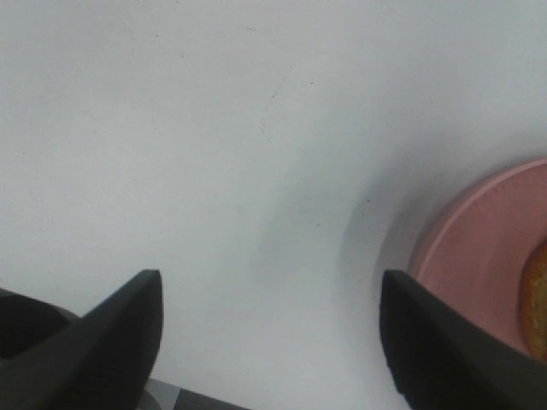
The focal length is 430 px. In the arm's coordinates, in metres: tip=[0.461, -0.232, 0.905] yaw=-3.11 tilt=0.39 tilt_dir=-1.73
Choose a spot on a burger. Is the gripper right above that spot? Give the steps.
Burger: pixel (537, 300)
Spot straight below the gripper: (250, 244)
Offset right in the picture ~ 0.177 m
Offset up in the picture ~ -0.034 m
Picture right, in the arm's axes = (cos(yaw), sin(yaw)) = (cos(-3.11), sin(-3.11)) = (-1.000, -0.032)
Picture up, in the arm's axes = (-sin(yaw), cos(yaw)) = (0.032, -1.000)
Move = offset right * picture right + offset up * picture up = 0.177 * (-1.000, -0.032) + (-0.034) * (0.032, -1.000) = (-0.178, 0.028) m
New position = tip + move = (0.461, -0.232) + (-0.178, 0.028) = (0.283, -0.204) m
Distance to move = sqrt((-0.178)**2 + 0.028**2) = 0.180 m
Lined up (within 0.02 m)? 0.180 >= 0.02, so no
